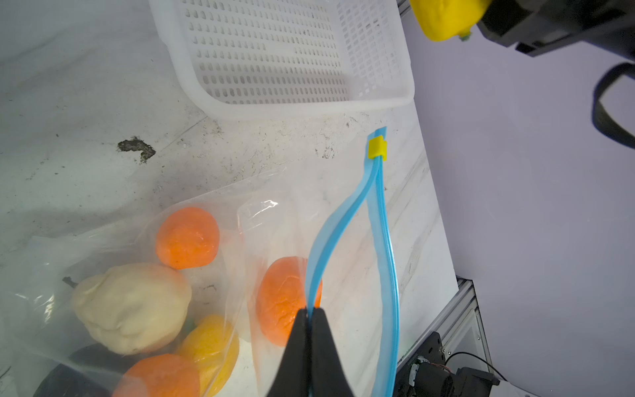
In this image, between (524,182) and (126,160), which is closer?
(126,160)

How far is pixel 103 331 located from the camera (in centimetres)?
17.5

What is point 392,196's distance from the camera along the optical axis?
47.3 centimetres

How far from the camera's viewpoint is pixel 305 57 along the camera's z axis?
14.68 inches

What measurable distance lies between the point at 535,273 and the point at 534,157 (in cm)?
25.4

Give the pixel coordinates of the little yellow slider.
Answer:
(377,148)

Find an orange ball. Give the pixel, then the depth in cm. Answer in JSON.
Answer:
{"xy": [285, 298], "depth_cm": 20.6}

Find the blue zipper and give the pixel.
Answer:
(340, 223)

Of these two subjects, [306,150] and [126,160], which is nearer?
[126,160]

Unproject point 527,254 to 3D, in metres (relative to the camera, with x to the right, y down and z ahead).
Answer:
(0.504, 0.129, 0.521)

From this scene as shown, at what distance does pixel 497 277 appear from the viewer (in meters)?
0.578

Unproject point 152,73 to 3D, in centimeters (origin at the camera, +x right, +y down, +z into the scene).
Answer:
(-18.2, -13.1, 25.6)

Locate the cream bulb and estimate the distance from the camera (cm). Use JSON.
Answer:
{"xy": [131, 306], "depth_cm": 17.4}

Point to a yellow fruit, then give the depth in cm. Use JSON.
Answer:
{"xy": [209, 340], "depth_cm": 21.2}

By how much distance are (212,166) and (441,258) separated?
55.5 cm

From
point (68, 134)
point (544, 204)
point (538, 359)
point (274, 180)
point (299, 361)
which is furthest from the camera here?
point (538, 359)

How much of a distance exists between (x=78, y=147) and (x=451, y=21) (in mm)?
322

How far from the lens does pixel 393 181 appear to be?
0.481m

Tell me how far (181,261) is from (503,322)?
781mm

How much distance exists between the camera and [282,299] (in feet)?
0.677

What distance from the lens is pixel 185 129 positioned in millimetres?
268

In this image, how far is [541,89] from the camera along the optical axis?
44.0cm
